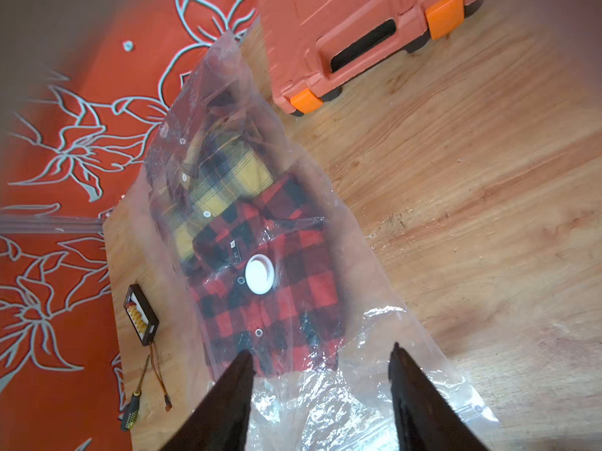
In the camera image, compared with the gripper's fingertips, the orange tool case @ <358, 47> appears higher.
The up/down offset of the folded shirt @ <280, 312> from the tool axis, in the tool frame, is 0.179 metres down.
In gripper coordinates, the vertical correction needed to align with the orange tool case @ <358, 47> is 0.129 metres up.
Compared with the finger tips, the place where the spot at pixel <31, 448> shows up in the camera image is lower.
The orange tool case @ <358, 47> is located 0.348 metres from the end effector's fingertips.
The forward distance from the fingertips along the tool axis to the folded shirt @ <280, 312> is 0.202 metres.
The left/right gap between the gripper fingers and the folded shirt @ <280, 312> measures 0.060 metres left.
